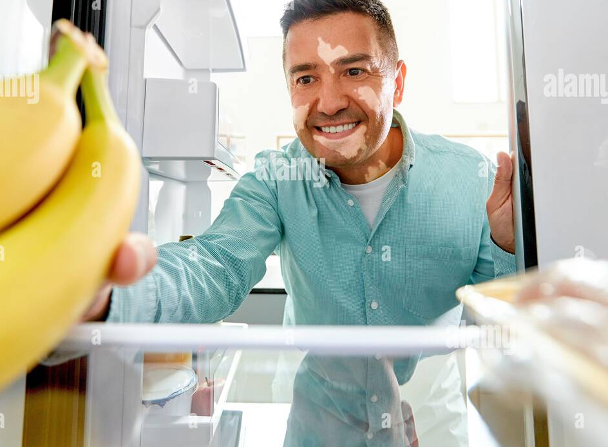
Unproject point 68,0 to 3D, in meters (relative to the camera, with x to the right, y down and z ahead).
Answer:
(-0.23, -0.22, 0.38)

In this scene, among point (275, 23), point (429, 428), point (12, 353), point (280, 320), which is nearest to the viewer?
point (12, 353)

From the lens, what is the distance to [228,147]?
2.62 feet

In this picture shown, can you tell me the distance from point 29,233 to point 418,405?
0.33 m

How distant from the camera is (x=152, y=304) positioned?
0.40 metres

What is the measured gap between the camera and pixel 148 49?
54 cm

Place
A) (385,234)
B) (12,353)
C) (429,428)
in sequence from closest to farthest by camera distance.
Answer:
(12,353) → (429,428) → (385,234)

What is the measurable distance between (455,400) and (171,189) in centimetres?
63

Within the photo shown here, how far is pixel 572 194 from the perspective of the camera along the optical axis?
1.19 feet

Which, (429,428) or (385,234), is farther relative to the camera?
(385,234)

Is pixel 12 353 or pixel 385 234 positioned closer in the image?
pixel 12 353

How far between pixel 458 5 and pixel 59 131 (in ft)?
5.86

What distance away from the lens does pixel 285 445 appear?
0.33 meters

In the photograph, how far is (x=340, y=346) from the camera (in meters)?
0.32

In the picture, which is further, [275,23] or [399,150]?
[275,23]

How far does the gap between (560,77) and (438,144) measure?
15.0 inches

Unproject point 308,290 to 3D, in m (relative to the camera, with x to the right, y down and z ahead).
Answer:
(0.01, 0.10, 0.60)

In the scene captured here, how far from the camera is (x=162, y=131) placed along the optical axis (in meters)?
0.48

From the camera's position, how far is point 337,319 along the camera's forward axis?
57 cm

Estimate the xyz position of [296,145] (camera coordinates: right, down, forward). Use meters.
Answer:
(-0.01, -0.15, 0.75)

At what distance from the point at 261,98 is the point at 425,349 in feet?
5.21

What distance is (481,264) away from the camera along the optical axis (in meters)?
0.52

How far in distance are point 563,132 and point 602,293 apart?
139 millimetres
